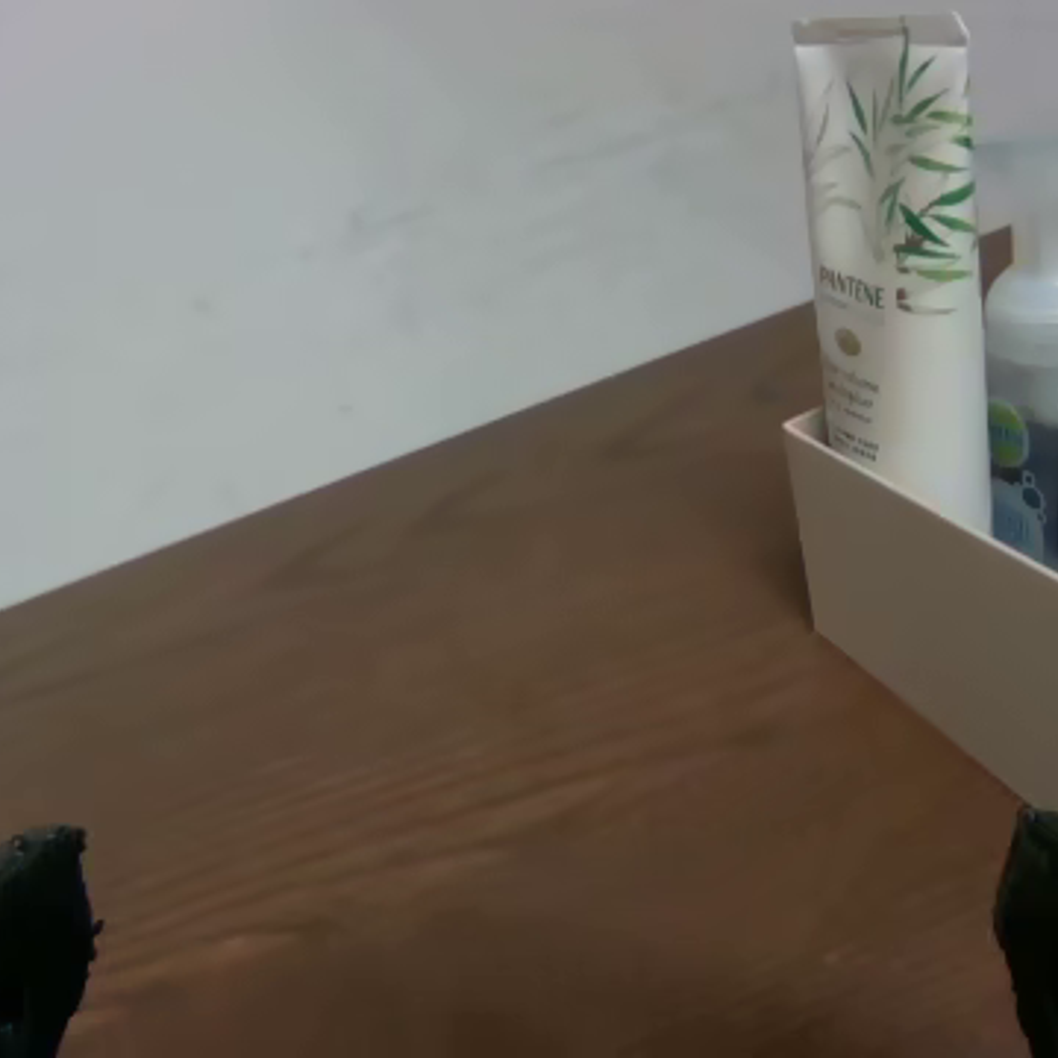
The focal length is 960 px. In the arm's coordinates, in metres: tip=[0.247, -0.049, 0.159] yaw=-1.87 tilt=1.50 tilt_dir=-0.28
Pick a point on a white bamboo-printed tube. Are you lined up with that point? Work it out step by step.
White bamboo-printed tube: pixel (891, 265)
Where the gripper would land if lowered vertically: below the image
Offset right in the image ≈ 0.097 m
Offset up in the image ≈ 0.190 m
Image right, in the arm's axes = (cos(yaw), sin(yaw)) = (cos(-1.87), sin(-1.87)) = (-0.295, -0.956)
Image up, in the arm's axes = (-sin(yaw), cos(yaw)) = (0.956, -0.295)
Move = offset right · image right + offset up · image up = 0.097 · (-0.295, -0.956) + 0.190 · (0.956, -0.295) = (0.153, -0.149) m
Target = tip + move = (0.247, -0.049) + (0.153, -0.149) = (0.400, -0.198) m
Length of the move = √(0.153² + (-0.149)²) = 0.214 m
Lined up (within 0.02 m)? 0.214 ≥ 0.02, so no
